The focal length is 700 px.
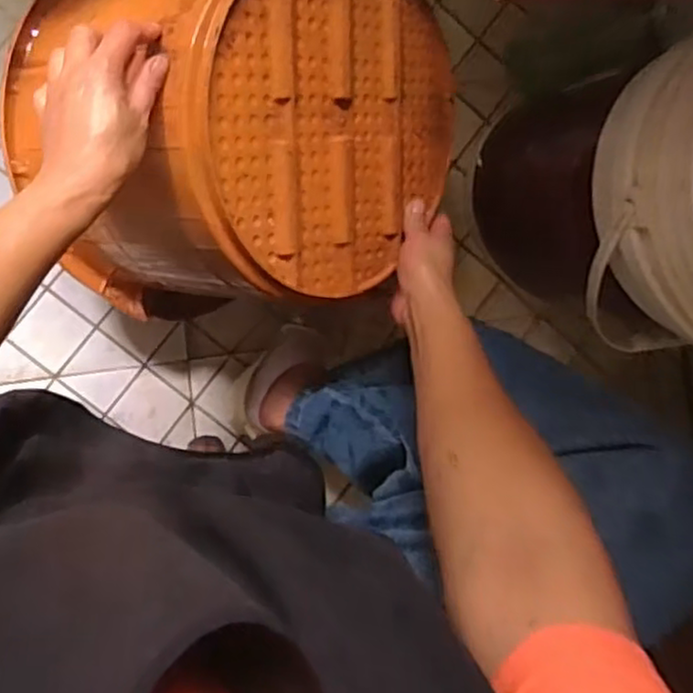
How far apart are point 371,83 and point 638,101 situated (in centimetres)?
22.5

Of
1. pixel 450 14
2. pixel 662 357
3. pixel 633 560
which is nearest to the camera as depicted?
pixel 633 560

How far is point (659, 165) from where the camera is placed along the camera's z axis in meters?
0.56

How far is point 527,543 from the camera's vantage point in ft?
1.26

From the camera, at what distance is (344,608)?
11.74 inches

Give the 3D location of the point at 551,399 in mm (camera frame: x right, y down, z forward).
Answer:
(145, 31, 563)

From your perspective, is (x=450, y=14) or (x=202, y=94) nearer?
(x=202, y=94)

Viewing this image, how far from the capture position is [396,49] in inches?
21.86

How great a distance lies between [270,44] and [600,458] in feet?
1.15

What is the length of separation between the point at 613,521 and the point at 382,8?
39.6 cm

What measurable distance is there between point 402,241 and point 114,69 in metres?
0.29

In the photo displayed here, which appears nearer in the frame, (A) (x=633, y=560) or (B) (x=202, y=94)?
(B) (x=202, y=94)

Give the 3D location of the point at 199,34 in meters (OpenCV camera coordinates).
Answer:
(-0.096, -0.204, 0.418)

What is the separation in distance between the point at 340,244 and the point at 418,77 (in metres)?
0.17

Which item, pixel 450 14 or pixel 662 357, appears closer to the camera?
pixel 450 14

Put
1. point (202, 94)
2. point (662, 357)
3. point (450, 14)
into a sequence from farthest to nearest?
point (662, 357)
point (450, 14)
point (202, 94)

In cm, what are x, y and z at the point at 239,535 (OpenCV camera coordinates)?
(-4.9, 7.8, 32.0)

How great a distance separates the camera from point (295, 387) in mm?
740

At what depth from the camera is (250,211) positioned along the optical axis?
1.586ft

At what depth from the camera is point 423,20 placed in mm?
576

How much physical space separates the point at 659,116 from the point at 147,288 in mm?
479

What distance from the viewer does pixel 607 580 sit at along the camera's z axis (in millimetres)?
379

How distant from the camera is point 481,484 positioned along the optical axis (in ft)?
1.37
